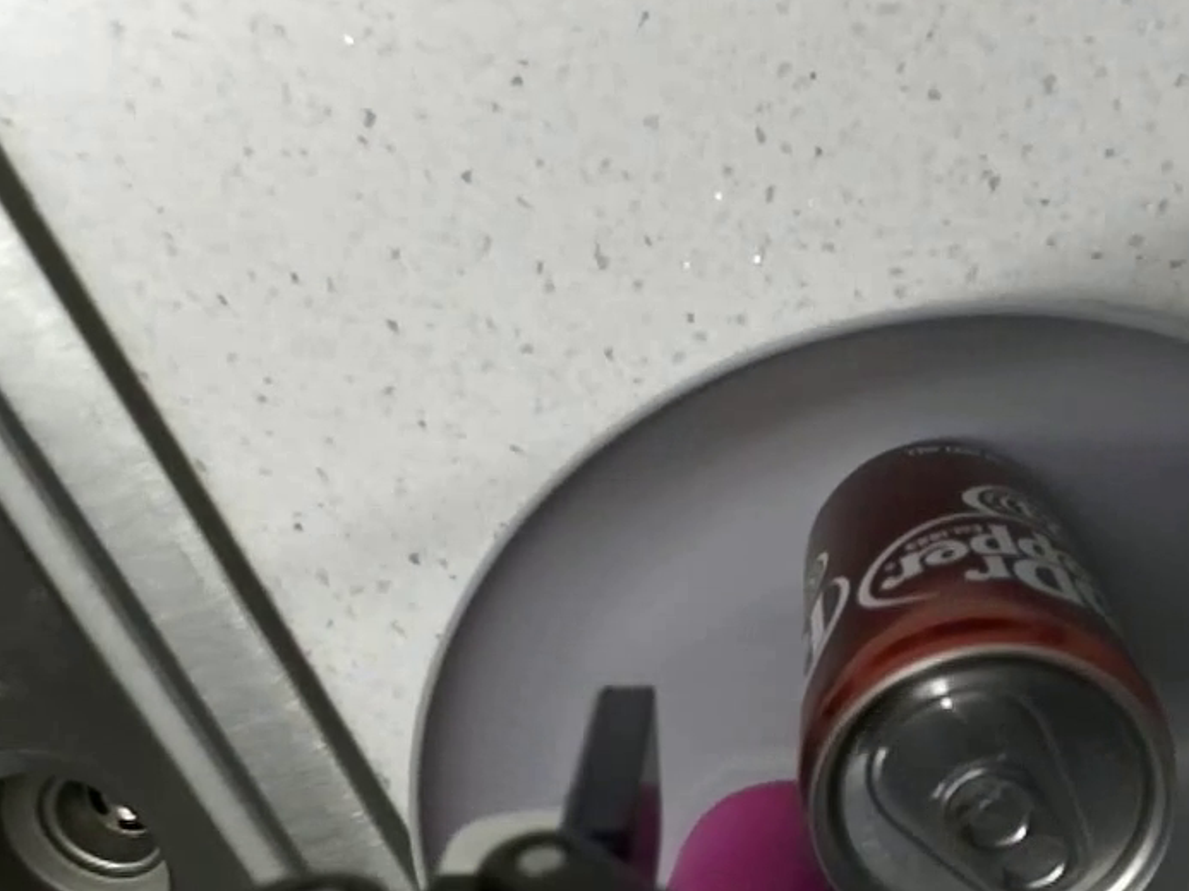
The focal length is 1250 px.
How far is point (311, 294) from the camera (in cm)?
26.6
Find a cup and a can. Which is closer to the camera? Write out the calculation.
Cup: pixel (748, 862), depth ≈ 27.7 cm
Can: pixel (965, 584), depth ≈ 19.3 cm
Comparison: 19.3 < 27.7
Closer: can
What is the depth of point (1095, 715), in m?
0.181
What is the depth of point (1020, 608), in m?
0.185
